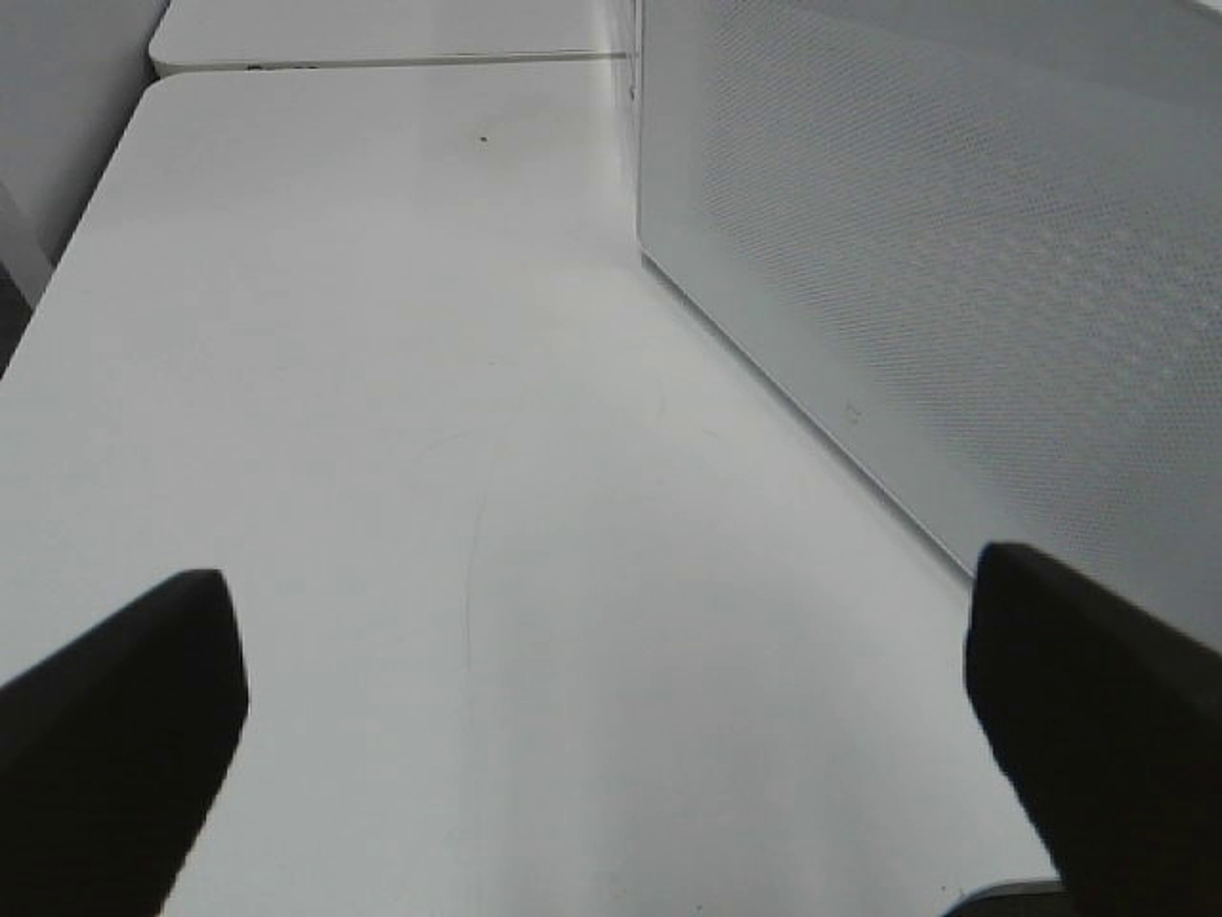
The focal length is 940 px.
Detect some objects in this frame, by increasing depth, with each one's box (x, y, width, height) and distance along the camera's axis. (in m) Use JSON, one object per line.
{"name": "gray partition panel", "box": [640, 0, 582, 646], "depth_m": 0.325}
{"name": "gray partition panel", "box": [0, 0, 166, 262], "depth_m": 0.648}

